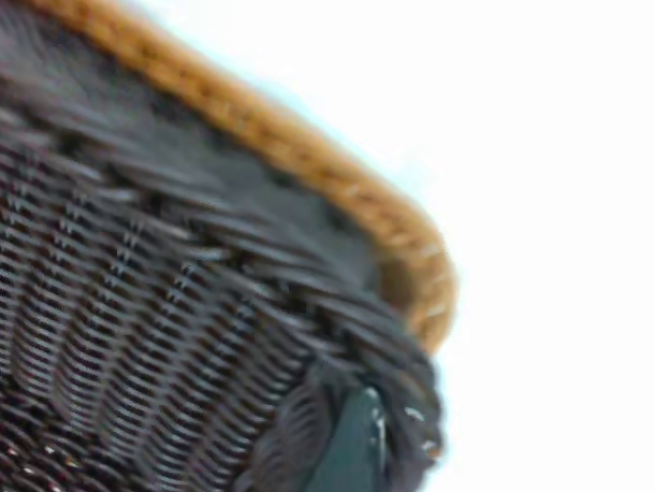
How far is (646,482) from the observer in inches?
12.89

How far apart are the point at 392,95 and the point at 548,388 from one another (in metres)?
0.162

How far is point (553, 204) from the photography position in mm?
316

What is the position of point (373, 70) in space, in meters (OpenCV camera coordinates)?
(0.021, -0.082, 0.307)

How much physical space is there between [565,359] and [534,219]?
7.0cm

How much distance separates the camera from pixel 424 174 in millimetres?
318

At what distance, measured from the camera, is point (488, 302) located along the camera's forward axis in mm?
322

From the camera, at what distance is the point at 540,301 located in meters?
0.321

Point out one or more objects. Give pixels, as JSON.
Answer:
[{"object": "black basket", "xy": [141, 314]}]

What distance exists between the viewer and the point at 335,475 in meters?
0.092

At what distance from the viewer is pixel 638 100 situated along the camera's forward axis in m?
0.307

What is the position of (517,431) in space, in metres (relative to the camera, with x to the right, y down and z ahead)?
(0.095, 0.093, 0.330)

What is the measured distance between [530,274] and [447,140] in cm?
7.7

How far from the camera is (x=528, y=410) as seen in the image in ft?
1.077

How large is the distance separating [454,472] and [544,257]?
0.385 ft
